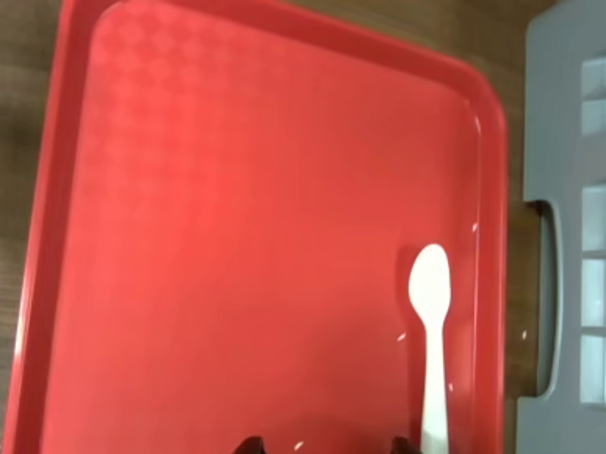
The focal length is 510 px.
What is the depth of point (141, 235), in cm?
28.6
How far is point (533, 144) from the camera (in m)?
0.398
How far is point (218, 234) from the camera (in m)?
0.303
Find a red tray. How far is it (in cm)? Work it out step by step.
Pixel: (274, 147)
Edge pixels: (26, 279), (503, 288)
Size in the image = √((503 − 26)² + (288 − 279)²) = 477 px
Actual size ≈ 29.8 cm
Distance = focal length × actual size / size in the image = 510 × 29.8 / 477 = 31.9 cm
